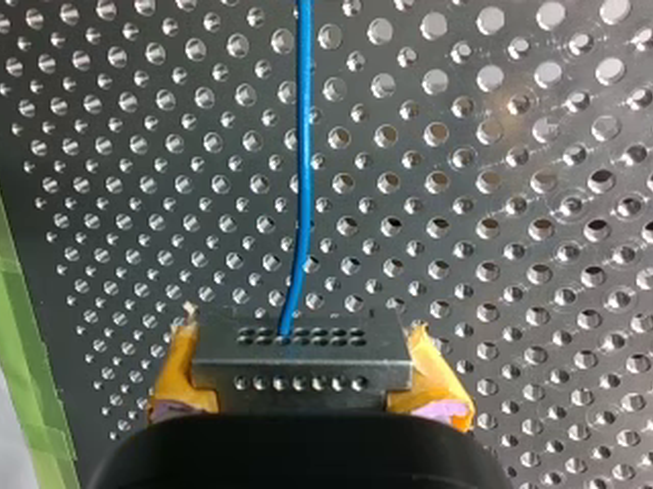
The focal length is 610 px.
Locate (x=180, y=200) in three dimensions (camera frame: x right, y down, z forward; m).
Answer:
(-0.072, -0.022, 0.299)

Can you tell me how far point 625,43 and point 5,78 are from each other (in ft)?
0.894

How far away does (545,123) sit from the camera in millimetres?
237

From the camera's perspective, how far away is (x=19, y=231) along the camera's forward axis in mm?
339

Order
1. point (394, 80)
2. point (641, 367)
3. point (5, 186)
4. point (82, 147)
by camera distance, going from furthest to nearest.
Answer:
1. point (5, 186)
2. point (82, 147)
3. point (641, 367)
4. point (394, 80)

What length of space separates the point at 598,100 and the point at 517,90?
2.8 centimetres

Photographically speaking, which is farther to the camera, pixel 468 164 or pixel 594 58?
pixel 468 164

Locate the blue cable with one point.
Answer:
(303, 153)

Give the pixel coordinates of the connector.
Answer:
(300, 353)

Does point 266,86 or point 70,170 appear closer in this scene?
point 266,86

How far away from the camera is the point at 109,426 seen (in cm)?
38.9

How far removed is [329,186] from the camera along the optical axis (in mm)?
272

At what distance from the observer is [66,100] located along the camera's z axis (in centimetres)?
29.3

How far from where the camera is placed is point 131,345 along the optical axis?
1.167ft

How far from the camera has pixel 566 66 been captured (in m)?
0.226

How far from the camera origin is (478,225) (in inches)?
10.25

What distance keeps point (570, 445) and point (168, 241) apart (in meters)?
0.218

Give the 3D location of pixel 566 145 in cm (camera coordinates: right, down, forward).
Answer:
(9.0, -3.7, 23.8)

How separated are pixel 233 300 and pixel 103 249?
80mm
